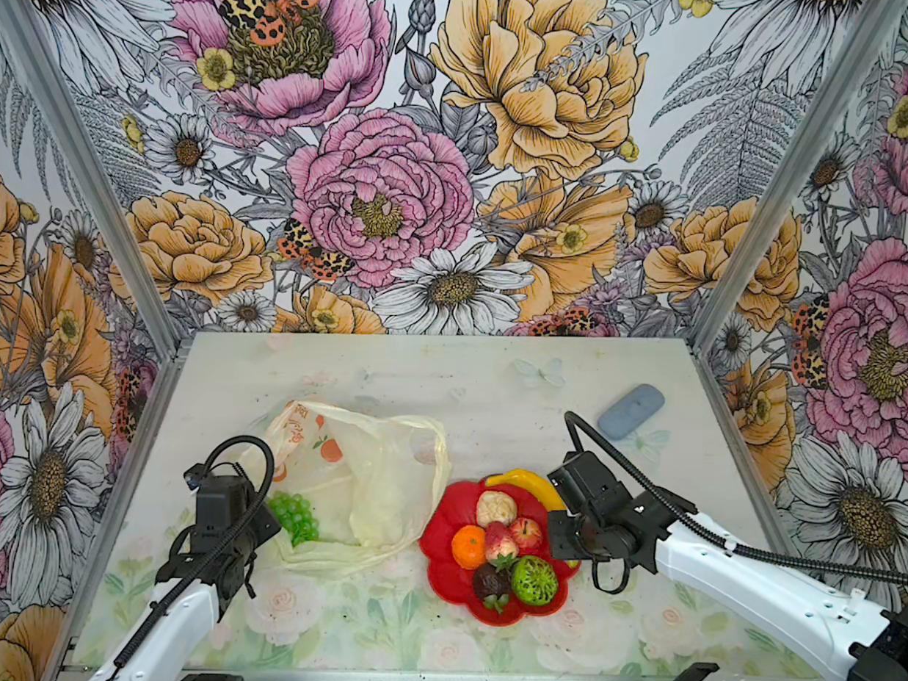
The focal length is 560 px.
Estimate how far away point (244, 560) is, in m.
0.674
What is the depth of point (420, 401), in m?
1.146
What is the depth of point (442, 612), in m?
0.862
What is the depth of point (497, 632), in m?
0.851
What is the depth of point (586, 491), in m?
0.657
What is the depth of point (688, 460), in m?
1.049
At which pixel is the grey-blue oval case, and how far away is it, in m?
(634, 408), 1.088 m
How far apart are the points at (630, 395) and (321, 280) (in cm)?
66.8
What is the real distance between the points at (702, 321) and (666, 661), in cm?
74.1
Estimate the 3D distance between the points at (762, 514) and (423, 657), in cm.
65.5
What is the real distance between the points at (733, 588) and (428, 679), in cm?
47.8
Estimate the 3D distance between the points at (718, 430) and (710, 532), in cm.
64.8
